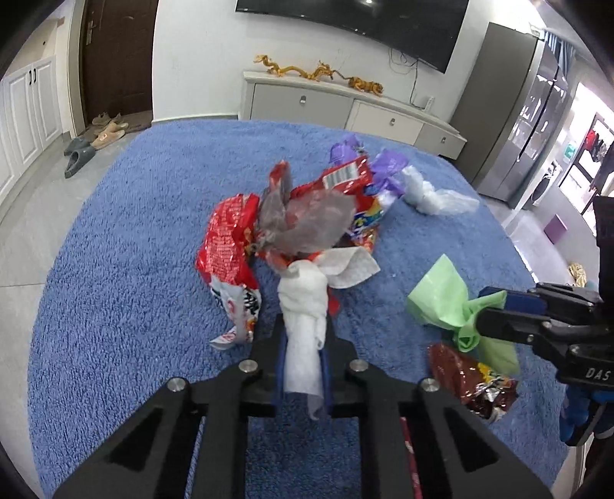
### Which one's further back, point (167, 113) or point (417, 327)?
Point (167, 113)

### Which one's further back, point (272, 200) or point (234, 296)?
Point (272, 200)

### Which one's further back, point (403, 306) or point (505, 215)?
Point (505, 215)

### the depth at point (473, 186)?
1637 millimetres

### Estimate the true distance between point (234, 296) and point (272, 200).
61 millimetres

